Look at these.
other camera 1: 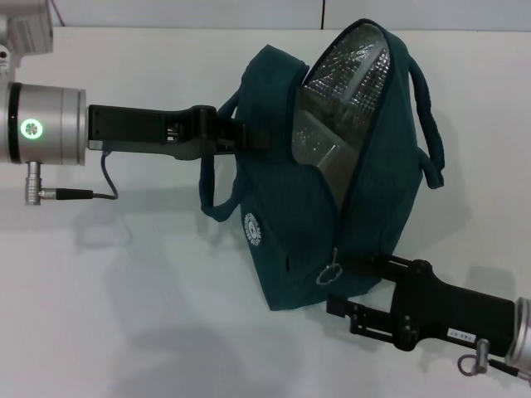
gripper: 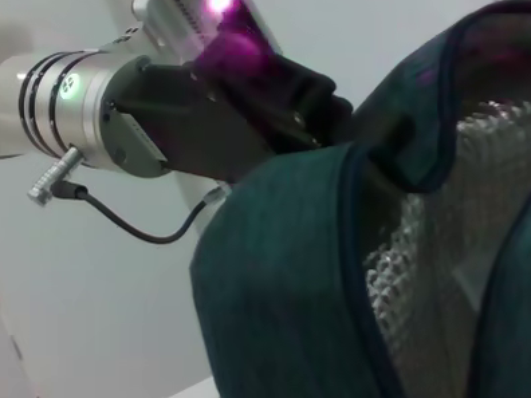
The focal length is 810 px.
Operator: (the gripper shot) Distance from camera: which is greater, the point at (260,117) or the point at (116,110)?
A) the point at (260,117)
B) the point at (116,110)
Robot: B
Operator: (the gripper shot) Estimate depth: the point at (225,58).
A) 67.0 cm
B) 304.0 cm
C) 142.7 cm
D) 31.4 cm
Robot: D
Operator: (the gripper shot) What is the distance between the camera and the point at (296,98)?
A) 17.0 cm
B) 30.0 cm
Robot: B
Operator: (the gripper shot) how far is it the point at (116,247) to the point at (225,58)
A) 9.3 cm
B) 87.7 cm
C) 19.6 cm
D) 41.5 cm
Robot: B
